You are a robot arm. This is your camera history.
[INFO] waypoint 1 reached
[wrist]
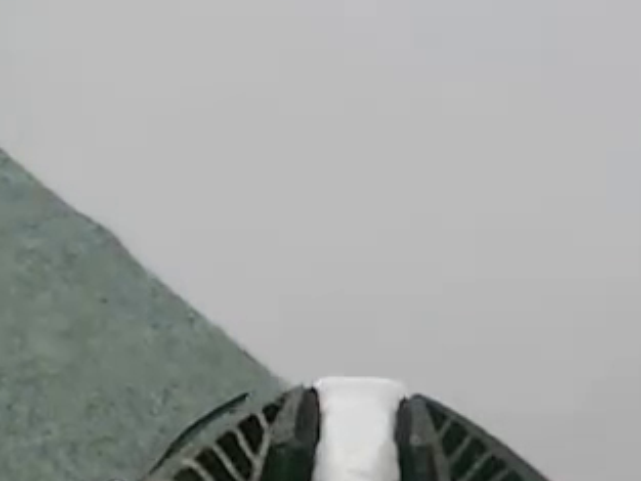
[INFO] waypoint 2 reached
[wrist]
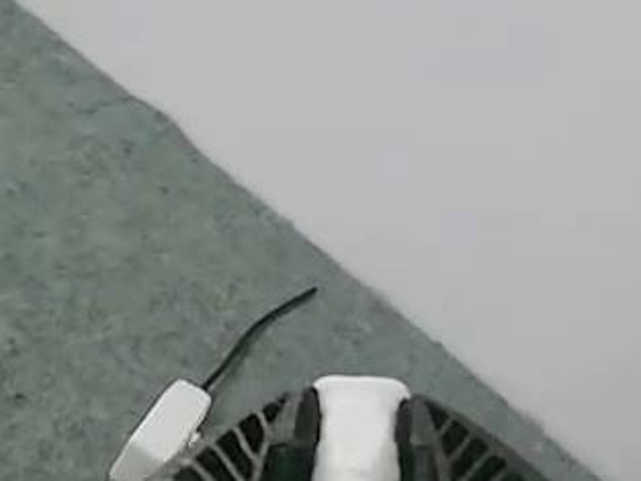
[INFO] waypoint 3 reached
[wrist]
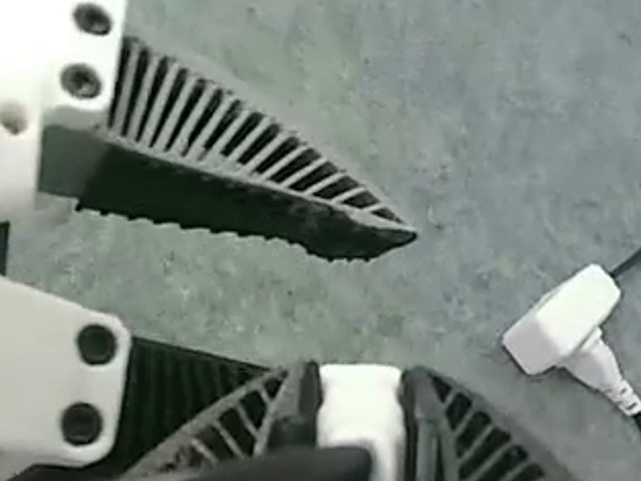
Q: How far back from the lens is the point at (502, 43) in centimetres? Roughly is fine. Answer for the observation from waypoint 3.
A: The camera is 44 cm from the point at (502, 43).
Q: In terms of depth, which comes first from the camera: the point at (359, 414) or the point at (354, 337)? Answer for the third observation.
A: The nearer one is the point at (359, 414).
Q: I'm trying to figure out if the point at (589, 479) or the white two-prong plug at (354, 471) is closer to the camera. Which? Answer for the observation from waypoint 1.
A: Going with the white two-prong plug at (354, 471).
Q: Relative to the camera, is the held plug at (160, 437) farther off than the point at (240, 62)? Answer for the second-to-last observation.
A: No.
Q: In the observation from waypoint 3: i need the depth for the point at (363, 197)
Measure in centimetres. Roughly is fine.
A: The camera is 16 cm from the point at (363, 197).
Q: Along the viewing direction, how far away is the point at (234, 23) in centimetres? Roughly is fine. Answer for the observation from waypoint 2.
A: I'd estimate 56 cm.
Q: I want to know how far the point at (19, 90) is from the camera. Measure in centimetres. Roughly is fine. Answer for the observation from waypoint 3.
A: About 13 cm from the camera.
